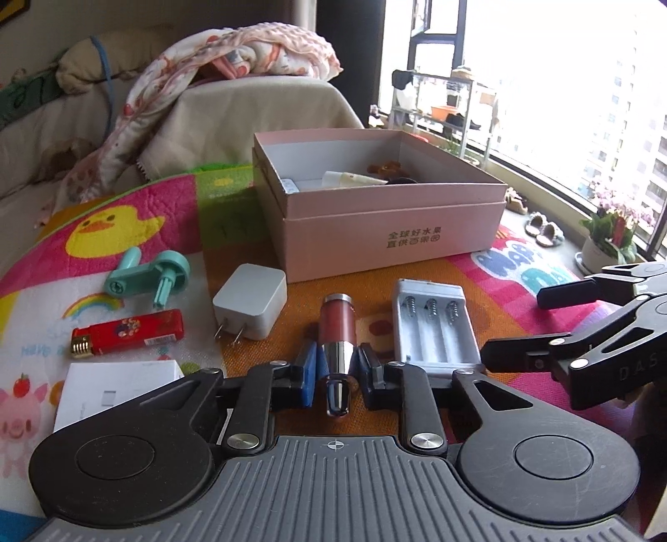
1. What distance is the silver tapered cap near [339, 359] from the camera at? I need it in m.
~0.132 meters
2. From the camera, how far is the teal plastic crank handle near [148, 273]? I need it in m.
~0.189 meters
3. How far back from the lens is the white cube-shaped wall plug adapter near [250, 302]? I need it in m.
~0.172 meters
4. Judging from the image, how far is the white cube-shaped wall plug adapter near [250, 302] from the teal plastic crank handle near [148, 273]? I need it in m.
~0.084 meters
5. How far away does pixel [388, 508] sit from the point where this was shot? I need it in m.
~0.042 meters
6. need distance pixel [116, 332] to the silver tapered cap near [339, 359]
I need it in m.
~0.137 meters
